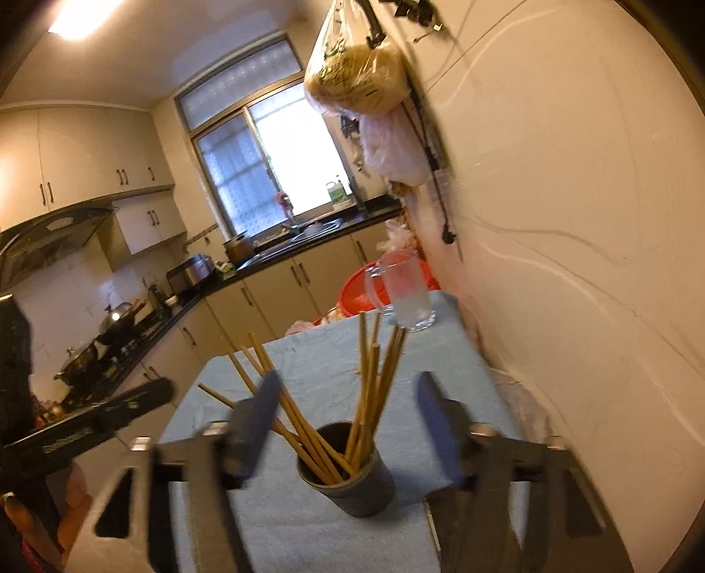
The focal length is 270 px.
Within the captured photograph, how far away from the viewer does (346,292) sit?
1.00m

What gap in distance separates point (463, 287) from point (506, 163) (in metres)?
0.53

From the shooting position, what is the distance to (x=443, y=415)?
8.5 centimetres

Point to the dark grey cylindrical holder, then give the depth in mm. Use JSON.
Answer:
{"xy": [353, 481], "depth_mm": 201}

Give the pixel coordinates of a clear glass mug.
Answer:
(403, 293)

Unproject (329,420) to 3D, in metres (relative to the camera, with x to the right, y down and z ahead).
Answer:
(-0.027, 0.185, 0.406)

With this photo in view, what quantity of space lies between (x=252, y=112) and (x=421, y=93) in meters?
1.99

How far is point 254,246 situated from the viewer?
2124 millimetres

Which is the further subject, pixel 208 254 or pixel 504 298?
pixel 208 254

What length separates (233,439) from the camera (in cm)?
7.3

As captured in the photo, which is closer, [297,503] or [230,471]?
[230,471]

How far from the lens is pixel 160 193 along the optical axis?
1.73m

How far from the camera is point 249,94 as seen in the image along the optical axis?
5.471ft

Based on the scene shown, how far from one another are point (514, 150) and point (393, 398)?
40.0 cm

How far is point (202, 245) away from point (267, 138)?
3.511ft

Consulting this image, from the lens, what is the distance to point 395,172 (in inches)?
25.44

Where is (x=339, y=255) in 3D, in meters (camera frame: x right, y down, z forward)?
(-0.036, -0.291, 1.571)

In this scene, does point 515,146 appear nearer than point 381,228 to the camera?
Yes

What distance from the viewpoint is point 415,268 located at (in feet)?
1.60
